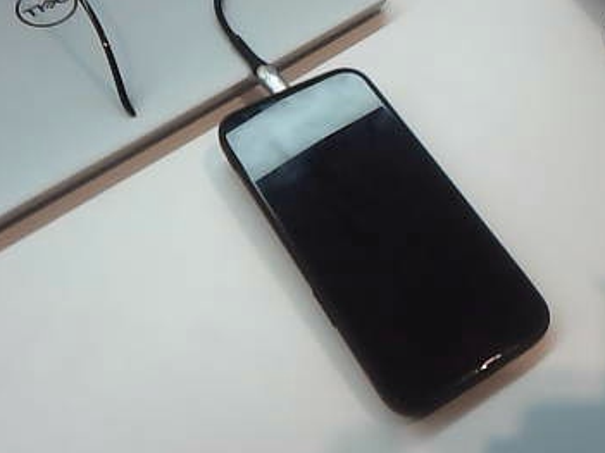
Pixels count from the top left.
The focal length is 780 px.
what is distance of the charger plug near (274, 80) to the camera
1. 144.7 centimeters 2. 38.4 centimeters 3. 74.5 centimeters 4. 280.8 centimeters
2
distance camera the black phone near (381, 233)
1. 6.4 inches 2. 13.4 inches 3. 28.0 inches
2
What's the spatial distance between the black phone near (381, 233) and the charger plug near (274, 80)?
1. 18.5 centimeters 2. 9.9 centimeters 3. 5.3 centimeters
2
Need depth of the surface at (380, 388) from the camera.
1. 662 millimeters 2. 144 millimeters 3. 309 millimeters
3
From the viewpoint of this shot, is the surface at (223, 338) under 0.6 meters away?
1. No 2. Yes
2
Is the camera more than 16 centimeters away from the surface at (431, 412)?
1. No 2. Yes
2
